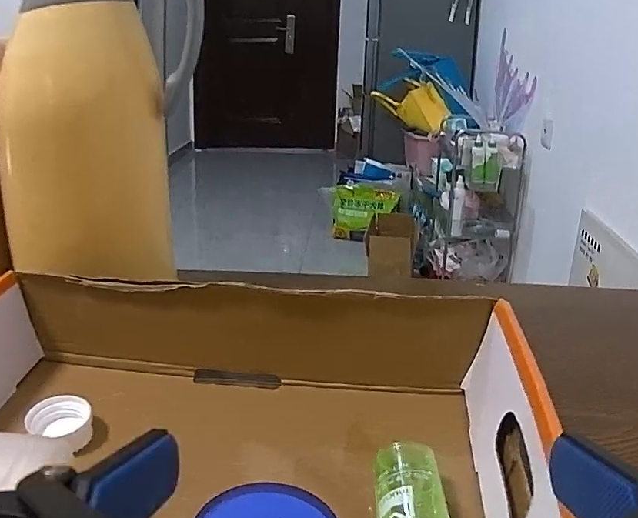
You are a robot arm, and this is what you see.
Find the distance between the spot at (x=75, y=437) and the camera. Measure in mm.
Around 285 millimeters.
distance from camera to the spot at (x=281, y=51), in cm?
Around 430.1 centimeters.
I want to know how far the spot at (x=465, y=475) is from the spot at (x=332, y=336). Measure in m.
Around 0.115 meters.
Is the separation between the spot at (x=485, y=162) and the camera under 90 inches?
Yes.
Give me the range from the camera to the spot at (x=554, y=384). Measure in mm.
Around 362 millimeters.
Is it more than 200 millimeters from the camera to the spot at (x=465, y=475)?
Yes.
